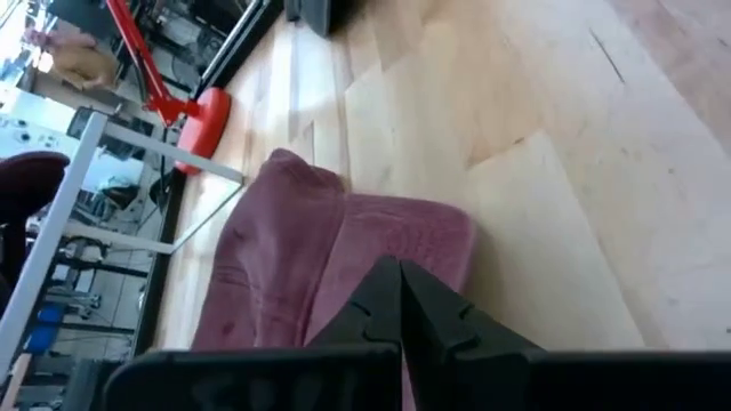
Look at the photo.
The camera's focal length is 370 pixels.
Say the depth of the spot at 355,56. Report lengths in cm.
Approximately 32.9cm.
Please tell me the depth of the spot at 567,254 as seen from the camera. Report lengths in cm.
It's 14.7cm away.
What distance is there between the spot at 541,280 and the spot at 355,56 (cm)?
approx 25.6cm
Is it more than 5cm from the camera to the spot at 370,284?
yes
